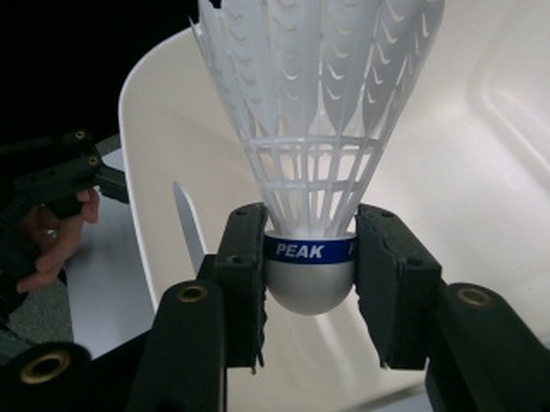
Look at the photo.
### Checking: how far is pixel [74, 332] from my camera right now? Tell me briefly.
Around 0.289 metres.

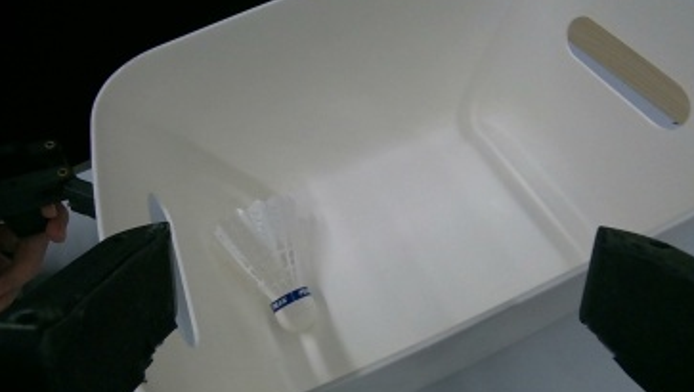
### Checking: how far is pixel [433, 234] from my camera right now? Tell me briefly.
Around 0.287 metres.

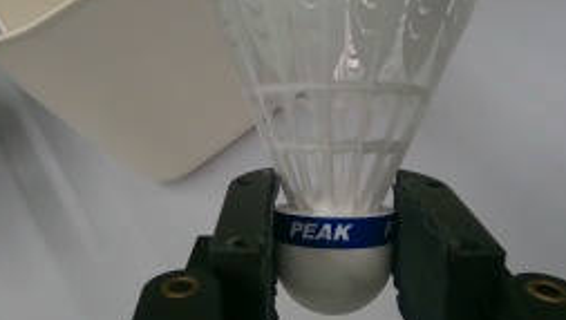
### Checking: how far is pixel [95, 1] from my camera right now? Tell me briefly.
Around 0.184 metres.

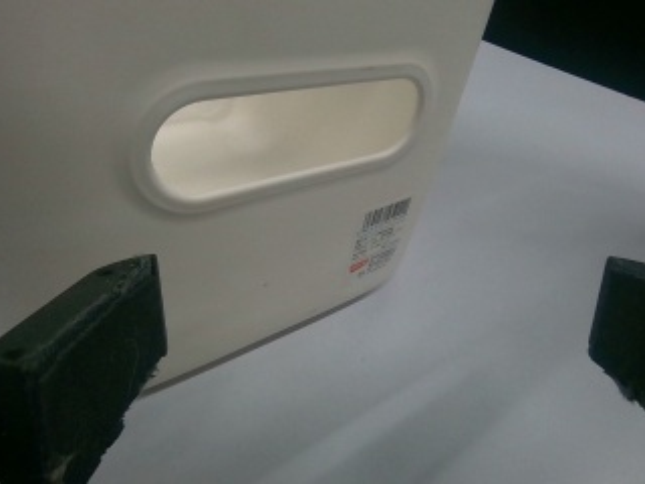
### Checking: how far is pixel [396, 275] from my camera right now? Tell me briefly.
Around 0.235 metres.

